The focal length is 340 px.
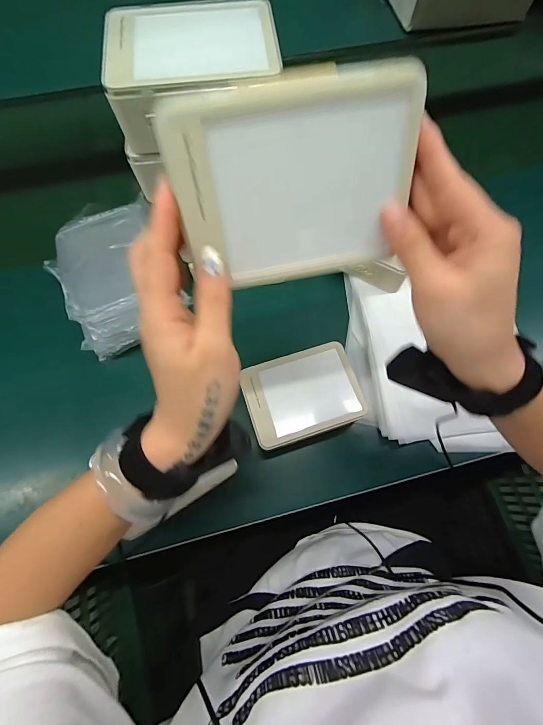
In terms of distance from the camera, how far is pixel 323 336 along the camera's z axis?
0.494 meters

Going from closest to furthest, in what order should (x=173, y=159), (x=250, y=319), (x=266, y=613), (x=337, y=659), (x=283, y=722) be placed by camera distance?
(x=173, y=159)
(x=283, y=722)
(x=337, y=659)
(x=266, y=613)
(x=250, y=319)

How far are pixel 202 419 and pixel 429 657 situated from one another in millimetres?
212

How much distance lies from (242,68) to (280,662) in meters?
0.447

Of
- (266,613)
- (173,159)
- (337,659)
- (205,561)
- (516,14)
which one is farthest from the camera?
(516,14)

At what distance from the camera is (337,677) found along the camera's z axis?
0.223 metres

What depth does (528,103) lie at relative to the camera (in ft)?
3.282

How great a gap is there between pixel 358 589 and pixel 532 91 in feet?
4.446

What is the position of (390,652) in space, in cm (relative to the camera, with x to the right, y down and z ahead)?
(8.2, 19.9, 23.3)

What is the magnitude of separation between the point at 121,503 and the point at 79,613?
1.641ft

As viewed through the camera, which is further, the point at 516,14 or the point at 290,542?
the point at 516,14

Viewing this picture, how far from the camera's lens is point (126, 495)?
0.714 feet

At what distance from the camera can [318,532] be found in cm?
52.4

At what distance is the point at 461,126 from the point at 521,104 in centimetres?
15.4

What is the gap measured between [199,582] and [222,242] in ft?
1.736

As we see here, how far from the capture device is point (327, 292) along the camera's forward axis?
1.635 feet

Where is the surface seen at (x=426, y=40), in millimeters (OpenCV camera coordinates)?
(350, -728, 767)

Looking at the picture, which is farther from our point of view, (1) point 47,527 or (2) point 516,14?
(2) point 516,14

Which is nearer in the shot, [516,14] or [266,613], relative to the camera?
[266,613]

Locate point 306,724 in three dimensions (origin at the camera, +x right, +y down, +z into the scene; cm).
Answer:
(2.0, 20.9, 19.6)

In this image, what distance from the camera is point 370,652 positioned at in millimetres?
235

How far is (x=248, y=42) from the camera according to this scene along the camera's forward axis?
11.06 inches

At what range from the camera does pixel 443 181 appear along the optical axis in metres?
0.193
